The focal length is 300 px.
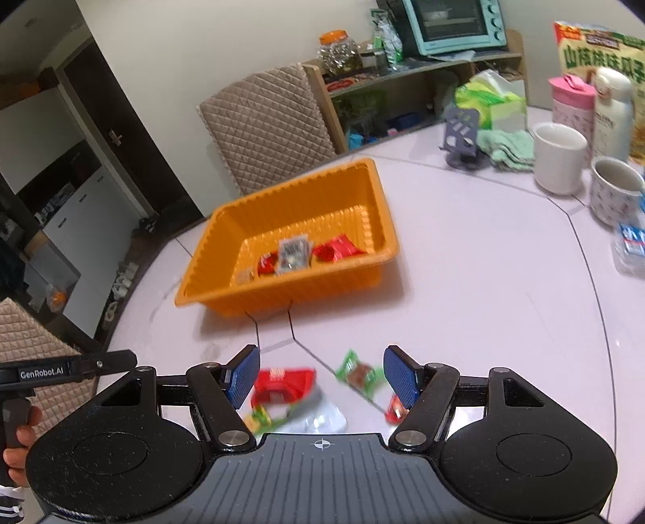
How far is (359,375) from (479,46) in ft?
4.348

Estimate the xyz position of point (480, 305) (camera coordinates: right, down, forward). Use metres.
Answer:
(0.163, 0.028, 0.281)

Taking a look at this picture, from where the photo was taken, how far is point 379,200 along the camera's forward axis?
33.8 cm

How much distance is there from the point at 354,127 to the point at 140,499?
1352 millimetres

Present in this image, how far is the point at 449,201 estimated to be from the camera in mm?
399

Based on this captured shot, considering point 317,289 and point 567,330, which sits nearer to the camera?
point 567,330

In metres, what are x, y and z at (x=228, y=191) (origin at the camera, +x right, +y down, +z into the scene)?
(-0.478, -0.444, 1.445)

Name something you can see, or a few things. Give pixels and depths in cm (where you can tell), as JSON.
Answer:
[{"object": "clear wrapper", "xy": [323, 417]}, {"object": "patterned mug", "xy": [615, 196]}, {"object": "pink bottle", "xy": [571, 101]}, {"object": "red pouch", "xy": [282, 385], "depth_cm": 27.2}, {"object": "green packet", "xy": [359, 375], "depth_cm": 26.5}, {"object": "yellow-green packet", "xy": [260, 419], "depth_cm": 26.7}]

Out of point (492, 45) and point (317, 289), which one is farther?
point (492, 45)

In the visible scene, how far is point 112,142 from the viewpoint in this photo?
231.5 cm

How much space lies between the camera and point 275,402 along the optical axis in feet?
0.931

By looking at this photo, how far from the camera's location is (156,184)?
8.993 ft

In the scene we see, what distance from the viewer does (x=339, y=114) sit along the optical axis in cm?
119.3

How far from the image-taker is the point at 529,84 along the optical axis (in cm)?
86.7

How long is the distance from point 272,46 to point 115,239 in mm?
2228

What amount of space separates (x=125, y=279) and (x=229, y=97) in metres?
1.879

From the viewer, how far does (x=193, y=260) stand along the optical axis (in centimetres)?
40.1

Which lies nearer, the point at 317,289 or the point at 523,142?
the point at 317,289
